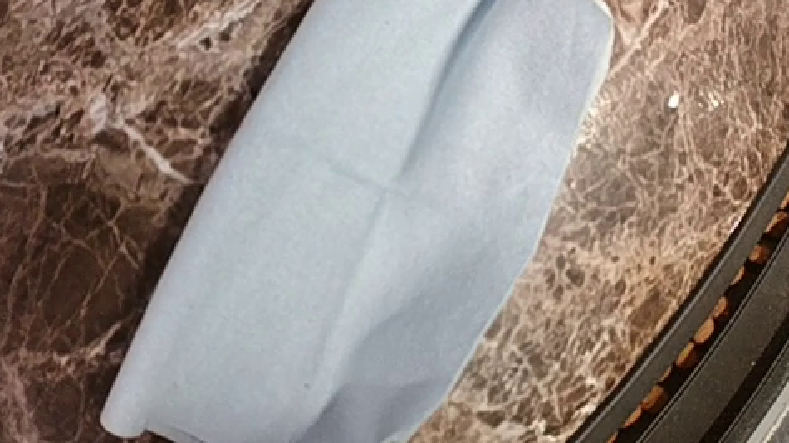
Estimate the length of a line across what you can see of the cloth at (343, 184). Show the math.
Real size ≈ 6.3 cm
Opposite edges: (240, 123), (514, 284)
Apparent size = √((514 - 240)² + (284 - 123)²) = 318 px
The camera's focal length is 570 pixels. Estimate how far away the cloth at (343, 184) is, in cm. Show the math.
Depth = focal length · real size / apparent size = 570 · 6.3 / 318 = 11.3 cm
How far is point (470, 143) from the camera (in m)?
0.11
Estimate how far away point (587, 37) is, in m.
0.12
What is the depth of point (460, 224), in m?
0.11
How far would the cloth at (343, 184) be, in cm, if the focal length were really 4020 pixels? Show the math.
Depth = focal length · real size / apparent size = 4020 · 6.3 / 318 = 79.6 cm
